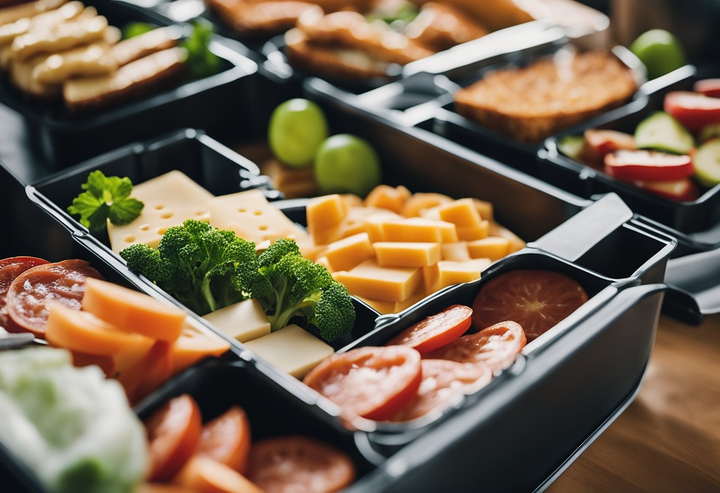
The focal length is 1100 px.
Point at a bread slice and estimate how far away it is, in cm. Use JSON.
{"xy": [547, 94], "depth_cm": 63.1}
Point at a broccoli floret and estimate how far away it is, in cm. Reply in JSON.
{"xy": [198, 265], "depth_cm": 47.9}
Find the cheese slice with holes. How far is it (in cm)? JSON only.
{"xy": [161, 210], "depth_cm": 53.1}
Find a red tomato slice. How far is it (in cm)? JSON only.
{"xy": [369, 380], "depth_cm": 41.7}
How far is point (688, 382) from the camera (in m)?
0.52
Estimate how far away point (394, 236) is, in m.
0.51
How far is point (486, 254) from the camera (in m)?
0.52
